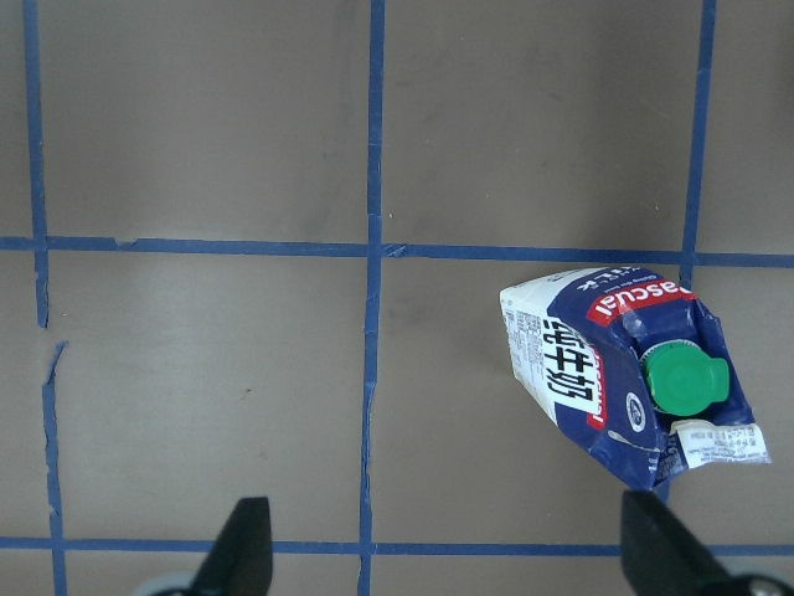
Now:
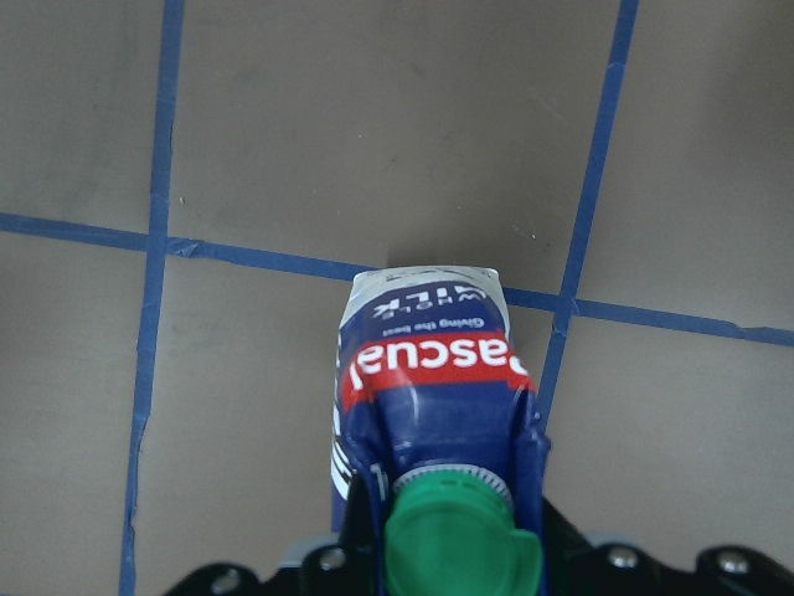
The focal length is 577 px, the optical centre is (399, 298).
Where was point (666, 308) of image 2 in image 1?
[767, 251]
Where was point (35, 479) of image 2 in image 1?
[293, 443]
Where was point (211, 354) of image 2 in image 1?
[419, 329]
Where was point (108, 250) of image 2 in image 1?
[340, 259]
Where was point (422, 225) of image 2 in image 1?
[570, 210]
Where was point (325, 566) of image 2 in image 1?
on the gripper
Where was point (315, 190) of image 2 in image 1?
[488, 195]
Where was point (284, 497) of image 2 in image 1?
[482, 437]
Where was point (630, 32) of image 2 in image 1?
[711, 46]
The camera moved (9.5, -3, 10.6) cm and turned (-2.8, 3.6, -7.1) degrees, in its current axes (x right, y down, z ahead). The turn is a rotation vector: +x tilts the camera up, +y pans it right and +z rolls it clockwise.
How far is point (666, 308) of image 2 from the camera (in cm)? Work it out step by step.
In image 1: (767, 251)
Lens distortion: small
Without the rotation = (767, 251) rotated by (2.8, -3.6, 7.1) degrees = (724, 267)
Disparity in x = 724 − 666 = 58 px
Pixels from centre = 724 − 399 = 325 px
Depth = (focal length × move right − pixels from centre × move ahead) / disparity = (577 × 9.5 − 325 × 10.6) / 58 = (5481.5 − 3445) / 58 = 2036.5 / 58 = 35.1 cm
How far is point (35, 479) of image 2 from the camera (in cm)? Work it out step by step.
In image 1: (293, 443)
Lens distortion: small
Without the rotation = (293, 443) rotated by (2.8, -3.6, 7.1) degrees = (241, 399)
Disparity in x = 241 − 35 = 206 px
Pixels from centre = 241 − 399 = -158 px
Depth = (focal length × move right − pixels from centre × move ahead) / disparity = (577 × 9.5 − (-158) × 10.6) / 206 = (5481.5 − (-1674.8)) / 206 = 7156.3 / 206 = 34.7 cm
